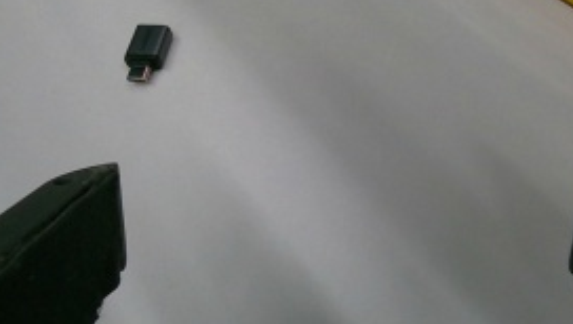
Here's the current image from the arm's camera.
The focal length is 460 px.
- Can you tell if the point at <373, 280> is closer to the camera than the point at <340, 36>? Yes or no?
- Yes.
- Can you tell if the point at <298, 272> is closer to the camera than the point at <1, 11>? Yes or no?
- Yes.
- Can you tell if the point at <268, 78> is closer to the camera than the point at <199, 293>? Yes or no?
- No.
